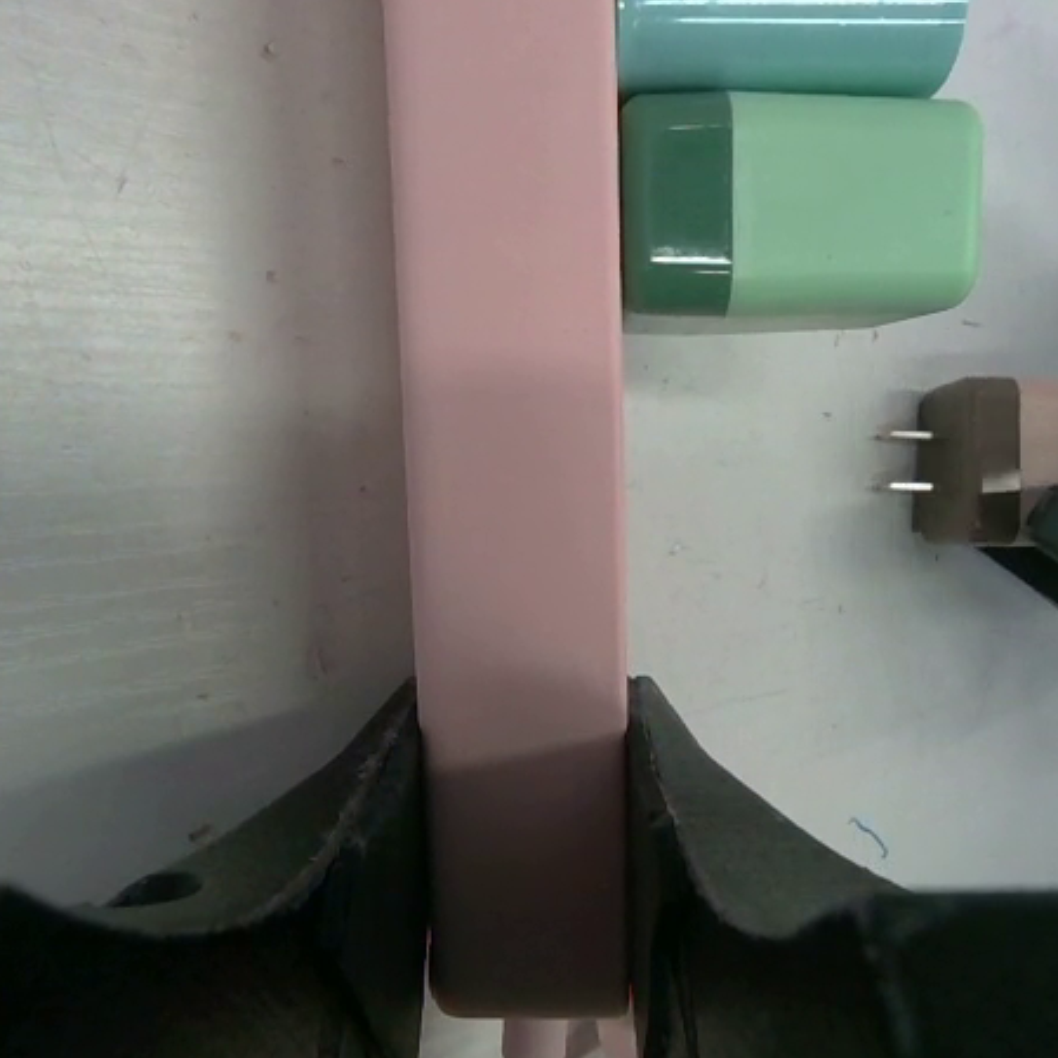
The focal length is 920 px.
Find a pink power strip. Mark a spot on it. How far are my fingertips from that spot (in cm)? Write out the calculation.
Where the fingertips would meet: pixel (537, 694), depth: about 14.8 cm
Pink power strip: pixel (503, 441), depth: about 11.0 cm
Ahead = object depth - fingertip depth = 11.0 - 14.8 = -3.8 cm
Right of the fingertips: about -0.2 cm
Down from the fingertips: about -3.6 cm
Straight-line distance = sqrt(ahead^2 + right^2 + down^2) = sqrt((-3.8)^2 + (-0.2)^2 + (-3.6)^2) = 5.2 cm
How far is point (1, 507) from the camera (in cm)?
11.1
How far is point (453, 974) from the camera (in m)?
0.12
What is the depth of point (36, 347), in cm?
11.2
